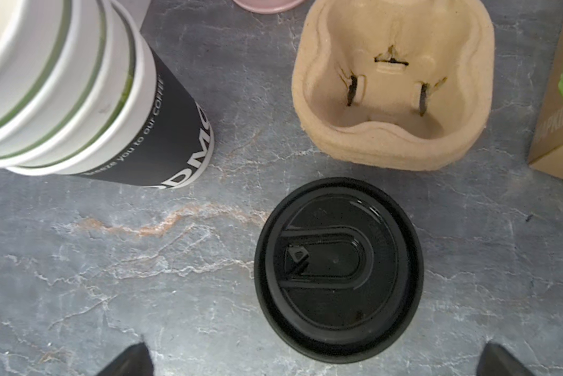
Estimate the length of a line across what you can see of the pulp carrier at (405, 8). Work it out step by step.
Physical span ~ 9.8 cm
Edges: (314, 2), (488, 14)
Apparent span = sqrt((488 - 314)**2 + (14 - 2)**2) = 174 px
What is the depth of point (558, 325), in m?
0.207
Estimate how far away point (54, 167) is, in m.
0.155
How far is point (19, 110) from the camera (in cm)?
12.0
